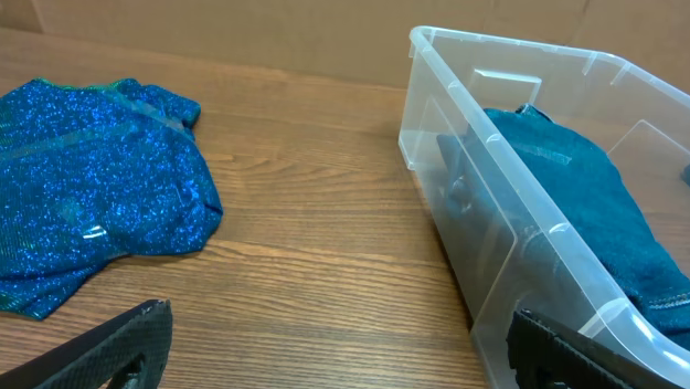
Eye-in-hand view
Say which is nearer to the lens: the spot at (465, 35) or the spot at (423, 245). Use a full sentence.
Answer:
Between the spot at (465, 35) and the spot at (423, 245), the one more in the foreground is the spot at (423, 245).
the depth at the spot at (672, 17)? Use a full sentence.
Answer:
The camera is separated from the spot at (672, 17) by 54.3 centimetres.
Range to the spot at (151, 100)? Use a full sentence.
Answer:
In camera coordinates, the spot at (151, 100) has a depth of 35.3 centimetres.
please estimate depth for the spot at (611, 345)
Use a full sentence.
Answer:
The range from the camera to the spot at (611, 345) is 14.1 centimetres.
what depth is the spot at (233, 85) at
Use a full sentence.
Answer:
From the lens, the spot at (233, 85) is about 51.6 centimetres away.
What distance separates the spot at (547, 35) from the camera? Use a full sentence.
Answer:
Relative to the camera, the spot at (547, 35) sits at a depth of 55.9 centimetres.
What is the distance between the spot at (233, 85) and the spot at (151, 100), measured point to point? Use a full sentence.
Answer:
The spot at (233, 85) and the spot at (151, 100) are 17.8 centimetres apart.
